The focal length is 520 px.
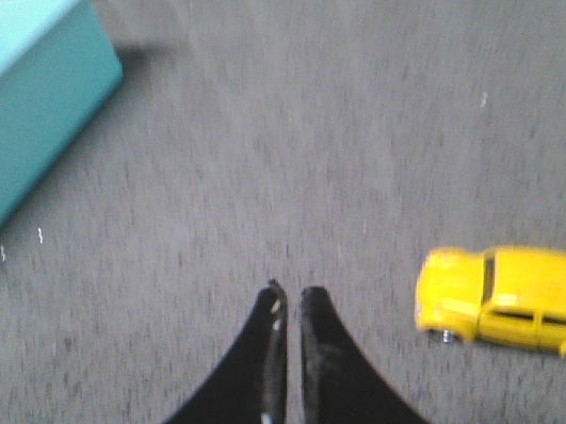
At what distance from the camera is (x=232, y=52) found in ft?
1.70

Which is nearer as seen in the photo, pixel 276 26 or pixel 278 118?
pixel 278 118

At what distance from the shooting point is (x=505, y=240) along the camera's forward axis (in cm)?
30.7

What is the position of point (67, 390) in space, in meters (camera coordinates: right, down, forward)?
(-0.131, 0.109, 0.328)

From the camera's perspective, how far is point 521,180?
32.8 centimetres

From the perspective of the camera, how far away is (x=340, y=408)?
0.07 m

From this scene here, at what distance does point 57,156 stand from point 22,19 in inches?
6.70

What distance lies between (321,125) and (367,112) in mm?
37

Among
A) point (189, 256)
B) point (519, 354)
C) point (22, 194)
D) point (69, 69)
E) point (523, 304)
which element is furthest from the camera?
point (69, 69)

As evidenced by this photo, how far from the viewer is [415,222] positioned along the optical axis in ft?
1.09

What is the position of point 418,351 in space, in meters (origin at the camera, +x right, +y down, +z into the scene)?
(0.072, 0.074, 0.283)

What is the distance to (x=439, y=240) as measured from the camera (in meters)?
0.32

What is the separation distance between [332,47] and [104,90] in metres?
0.24

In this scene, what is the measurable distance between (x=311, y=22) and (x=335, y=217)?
248 millimetres

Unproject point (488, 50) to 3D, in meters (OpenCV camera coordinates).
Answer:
(0.163, -0.128, 0.410)

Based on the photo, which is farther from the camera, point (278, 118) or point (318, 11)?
point (318, 11)

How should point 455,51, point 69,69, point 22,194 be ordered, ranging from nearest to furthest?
point 455,51, point 22,194, point 69,69

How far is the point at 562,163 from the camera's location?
12.89 inches

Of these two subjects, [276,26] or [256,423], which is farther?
[276,26]

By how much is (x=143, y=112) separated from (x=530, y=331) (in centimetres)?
38.0

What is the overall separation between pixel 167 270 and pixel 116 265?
1.69 inches

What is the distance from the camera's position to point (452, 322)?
0.27 meters

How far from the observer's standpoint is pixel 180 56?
539 millimetres
